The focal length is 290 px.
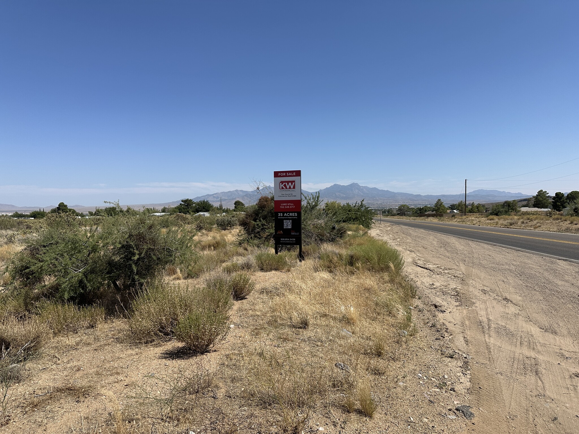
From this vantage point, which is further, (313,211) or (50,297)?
(313,211)

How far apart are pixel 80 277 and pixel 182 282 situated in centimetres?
279

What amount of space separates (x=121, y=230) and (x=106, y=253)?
1.97ft

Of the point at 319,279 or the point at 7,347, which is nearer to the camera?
the point at 7,347

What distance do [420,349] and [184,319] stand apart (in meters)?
3.84

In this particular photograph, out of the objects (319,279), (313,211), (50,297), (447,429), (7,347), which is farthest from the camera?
(313,211)

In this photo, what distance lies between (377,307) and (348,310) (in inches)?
31.7

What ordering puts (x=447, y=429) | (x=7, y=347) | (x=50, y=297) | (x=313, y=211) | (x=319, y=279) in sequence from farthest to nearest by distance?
(x=313, y=211), (x=319, y=279), (x=50, y=297), (x=7, y=347), (x=447, y=429)

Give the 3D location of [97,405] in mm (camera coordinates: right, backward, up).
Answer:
(-2025, -3109, -1986)

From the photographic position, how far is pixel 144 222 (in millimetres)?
7047

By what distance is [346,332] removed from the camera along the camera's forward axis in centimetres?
519

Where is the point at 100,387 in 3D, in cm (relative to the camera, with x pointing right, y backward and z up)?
(-221, -345, -200)

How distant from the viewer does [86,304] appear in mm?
6426

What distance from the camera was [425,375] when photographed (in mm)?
4043

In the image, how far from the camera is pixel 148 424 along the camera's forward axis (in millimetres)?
2828

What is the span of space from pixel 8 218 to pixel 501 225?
4553cm

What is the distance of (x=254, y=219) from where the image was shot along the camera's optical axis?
1605 centimetres

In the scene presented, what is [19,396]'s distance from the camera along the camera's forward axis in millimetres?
3268

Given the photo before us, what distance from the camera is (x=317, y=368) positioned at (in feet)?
13.0

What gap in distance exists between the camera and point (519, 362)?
4.38 meters

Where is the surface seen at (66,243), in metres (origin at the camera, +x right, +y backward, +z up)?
(-4.83, -6.39, -0.59)

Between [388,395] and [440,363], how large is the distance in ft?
4.49

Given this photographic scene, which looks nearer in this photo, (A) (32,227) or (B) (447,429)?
(B) (447,429)
